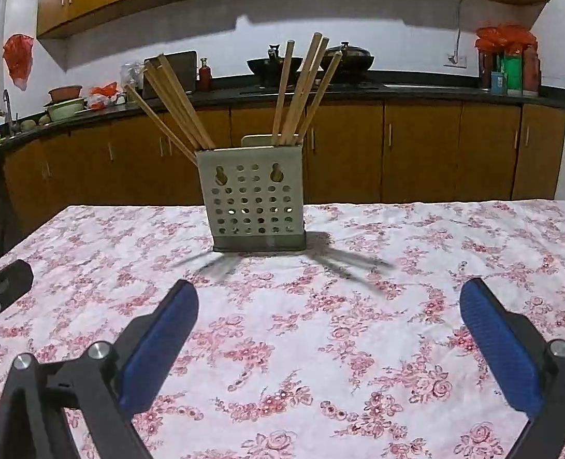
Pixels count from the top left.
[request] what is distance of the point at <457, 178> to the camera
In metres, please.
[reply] 1.48 m
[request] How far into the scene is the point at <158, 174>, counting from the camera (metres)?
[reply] 1.67 m
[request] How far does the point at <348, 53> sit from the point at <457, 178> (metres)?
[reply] 0.88 m
